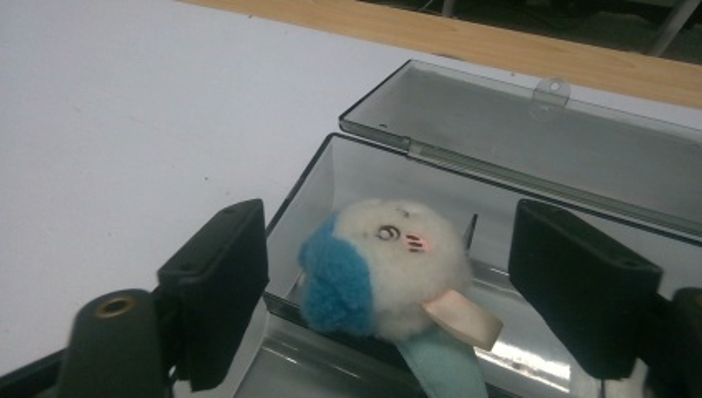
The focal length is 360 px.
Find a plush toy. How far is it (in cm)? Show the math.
Pixel: (383, 261)
Endpoints: (313, 234), (495, 339)
Apparent span = √((495 - 313)² + (339 - 234)²) = 210 px
Real span ≈ 6.3 cm
Depth = focal length × real span / apparent span = 360 × 6.3 / 210 = 10.8 cm
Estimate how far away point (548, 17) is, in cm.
156.3
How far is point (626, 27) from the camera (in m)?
1.510
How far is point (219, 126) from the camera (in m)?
0.202
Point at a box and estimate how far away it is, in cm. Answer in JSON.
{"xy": [547, 136], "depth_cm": 19.3}
